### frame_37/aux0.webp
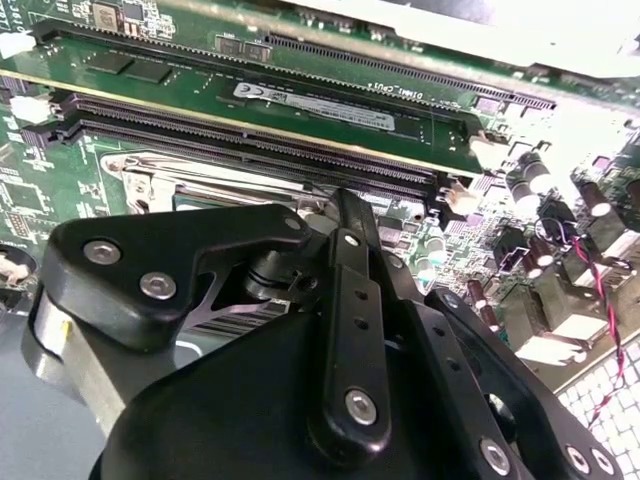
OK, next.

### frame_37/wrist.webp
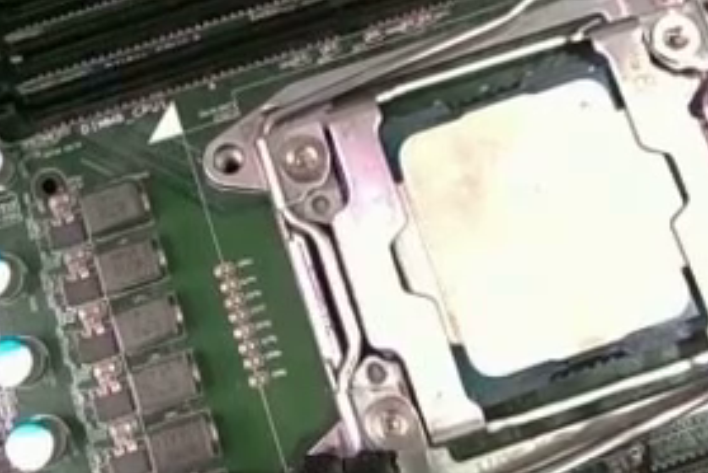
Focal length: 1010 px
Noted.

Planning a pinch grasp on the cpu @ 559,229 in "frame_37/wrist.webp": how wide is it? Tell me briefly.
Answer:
It measures about 0.044 metres.
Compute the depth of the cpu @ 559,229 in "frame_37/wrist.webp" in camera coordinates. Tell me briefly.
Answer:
The camera is 0.168 metres from the cpu @ 559,229 in "frame_37/wrist.webp".
